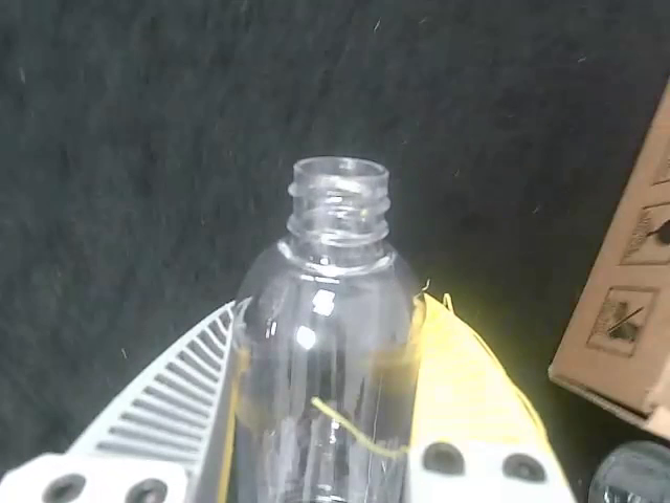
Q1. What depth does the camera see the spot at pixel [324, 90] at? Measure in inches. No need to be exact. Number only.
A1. 7

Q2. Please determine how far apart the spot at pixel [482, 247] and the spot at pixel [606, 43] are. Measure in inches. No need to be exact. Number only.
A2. 4

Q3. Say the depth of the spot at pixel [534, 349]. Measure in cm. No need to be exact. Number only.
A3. 18

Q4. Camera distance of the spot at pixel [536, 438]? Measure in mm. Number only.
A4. 84

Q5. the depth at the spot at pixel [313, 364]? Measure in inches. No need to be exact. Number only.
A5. 4

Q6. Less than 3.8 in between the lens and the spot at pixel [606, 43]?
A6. no

